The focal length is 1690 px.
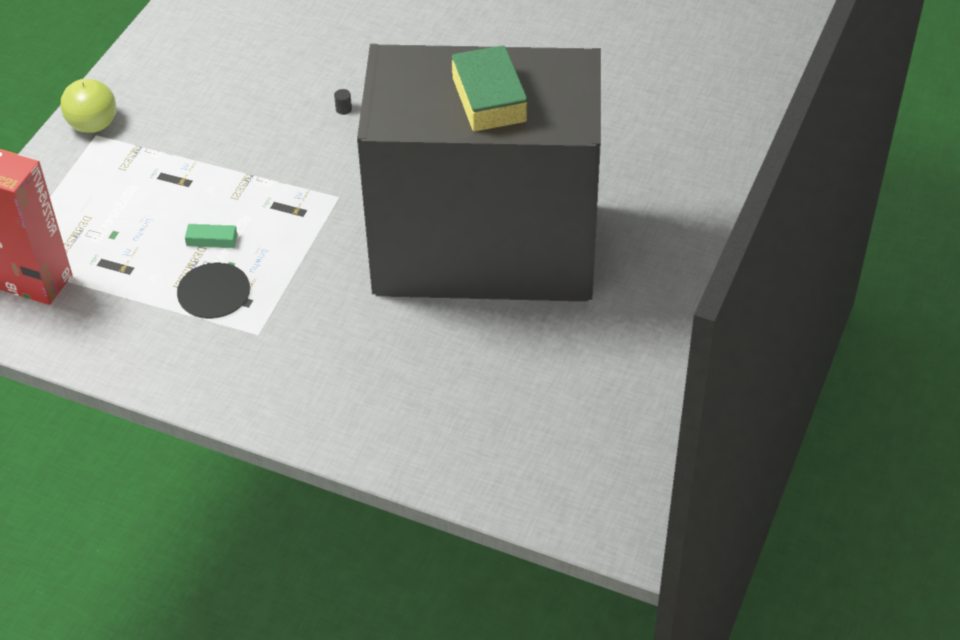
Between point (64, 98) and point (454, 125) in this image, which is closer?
point (454, 125)

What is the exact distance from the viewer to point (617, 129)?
244.3 cm

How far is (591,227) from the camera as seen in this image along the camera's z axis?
2.121 meters

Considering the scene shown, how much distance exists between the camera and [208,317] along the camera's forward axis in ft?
7.269

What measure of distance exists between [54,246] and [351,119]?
49.1 centimetres

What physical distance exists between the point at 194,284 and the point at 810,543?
1.243 meters

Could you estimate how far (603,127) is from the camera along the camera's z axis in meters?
2.446

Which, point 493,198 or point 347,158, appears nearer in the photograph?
point 493,198

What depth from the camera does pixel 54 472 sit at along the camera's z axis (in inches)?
119.95

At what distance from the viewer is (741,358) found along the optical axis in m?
1.824

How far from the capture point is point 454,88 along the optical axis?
2085 mm

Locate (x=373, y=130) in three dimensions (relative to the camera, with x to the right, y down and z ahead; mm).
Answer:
(-128, -228, 2038)

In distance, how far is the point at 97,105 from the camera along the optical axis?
240.5 centimetres

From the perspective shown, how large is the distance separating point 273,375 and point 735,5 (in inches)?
38.65

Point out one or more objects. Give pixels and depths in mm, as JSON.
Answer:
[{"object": "coaster", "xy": [213, 290], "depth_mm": 2245}, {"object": "cap", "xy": [343, 101], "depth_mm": 2452}]

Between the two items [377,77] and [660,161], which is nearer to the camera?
[377,77]

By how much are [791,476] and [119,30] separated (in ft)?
6.112

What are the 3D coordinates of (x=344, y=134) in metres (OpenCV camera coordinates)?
(-0.196, -0.268, 2.444)
